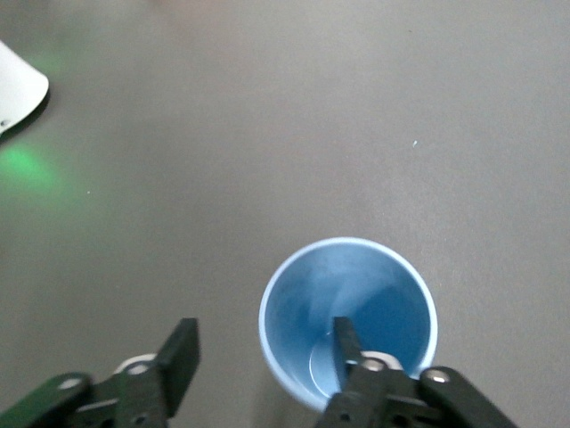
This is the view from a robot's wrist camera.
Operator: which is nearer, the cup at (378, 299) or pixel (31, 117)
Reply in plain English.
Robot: the cup at (378, 299)
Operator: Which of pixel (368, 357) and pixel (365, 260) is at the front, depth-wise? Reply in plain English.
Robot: Pixel (368, 357) is closer.
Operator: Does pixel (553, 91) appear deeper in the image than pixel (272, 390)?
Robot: yes
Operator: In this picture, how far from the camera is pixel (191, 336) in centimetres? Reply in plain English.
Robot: Maybe 15.4 centimetres.
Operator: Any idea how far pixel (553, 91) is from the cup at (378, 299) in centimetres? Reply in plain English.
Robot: Straight line: 31.5 centimetres.
